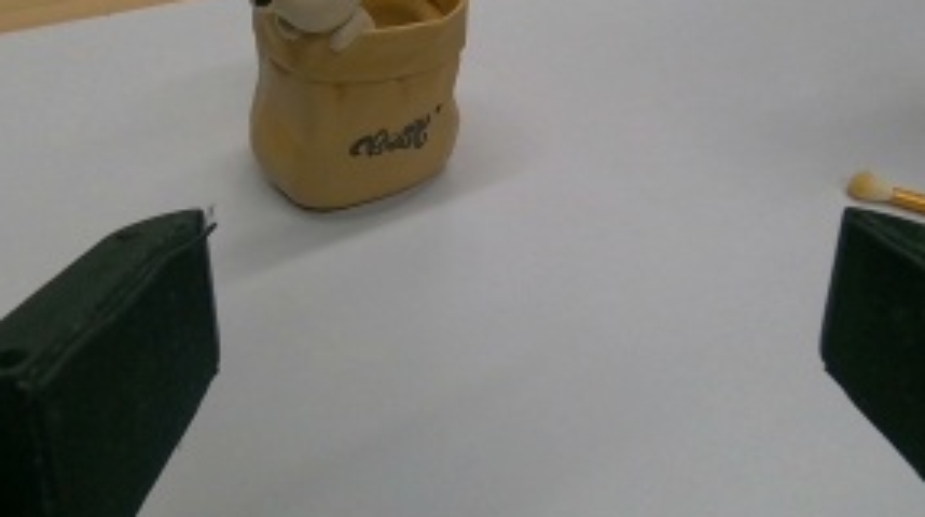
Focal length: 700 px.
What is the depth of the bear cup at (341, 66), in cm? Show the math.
True size ≈ 7.1 cm
Edge pixels: (260, 66), (457, 66)
Apparent size = 457 − 260 = 197 px
Depth = focal length × true size ÷ apparent size = 700 × 7.1 ÷ 197 = 25.2 cm
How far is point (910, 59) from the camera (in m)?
0.41
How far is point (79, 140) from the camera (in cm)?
29.7
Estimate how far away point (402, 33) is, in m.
0.24
